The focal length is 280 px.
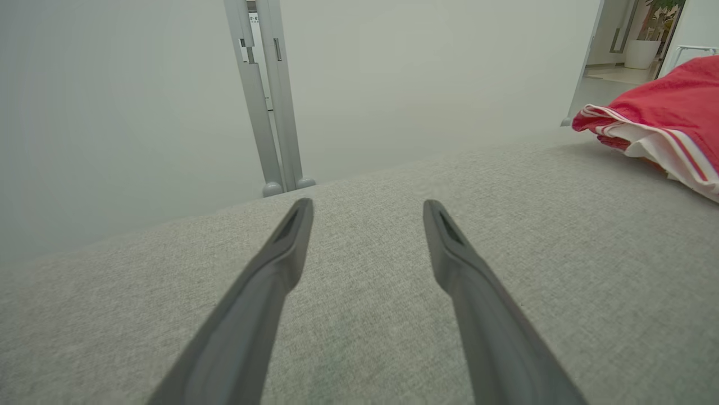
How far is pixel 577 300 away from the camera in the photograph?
0.461 ft

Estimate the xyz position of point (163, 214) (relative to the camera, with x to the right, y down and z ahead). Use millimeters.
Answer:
(-360, 40, 495)

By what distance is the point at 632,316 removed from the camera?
0.428ft

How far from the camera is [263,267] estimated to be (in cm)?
7.2

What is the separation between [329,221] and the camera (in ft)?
0.70

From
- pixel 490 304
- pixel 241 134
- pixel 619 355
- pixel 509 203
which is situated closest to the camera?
pixel 490 304

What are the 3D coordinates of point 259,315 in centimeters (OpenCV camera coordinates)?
(-2.3, 2.9, 6.4)

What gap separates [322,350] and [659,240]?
0.24 metres

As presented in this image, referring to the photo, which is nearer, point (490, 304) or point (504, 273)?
point (490, 304)

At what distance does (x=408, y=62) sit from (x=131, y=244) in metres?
0.56

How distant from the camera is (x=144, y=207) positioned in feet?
1.56

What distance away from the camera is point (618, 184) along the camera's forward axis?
257 millimetres

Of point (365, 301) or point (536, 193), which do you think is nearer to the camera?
point (365, 301)

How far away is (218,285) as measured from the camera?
0.518 ft

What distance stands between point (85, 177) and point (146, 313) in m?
0.43

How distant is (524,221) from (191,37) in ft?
1.65

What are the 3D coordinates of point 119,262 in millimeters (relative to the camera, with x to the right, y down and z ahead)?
(-164, 48, 181)

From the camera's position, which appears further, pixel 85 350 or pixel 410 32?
pixel 410 32

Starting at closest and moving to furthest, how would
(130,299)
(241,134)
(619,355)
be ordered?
(619,355)
(130,299)
(241,134)

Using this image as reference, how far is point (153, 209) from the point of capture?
48.4 centimetres

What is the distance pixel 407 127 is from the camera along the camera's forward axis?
644mm

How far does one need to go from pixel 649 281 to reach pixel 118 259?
33.6 cm

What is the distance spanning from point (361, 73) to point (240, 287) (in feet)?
1.77
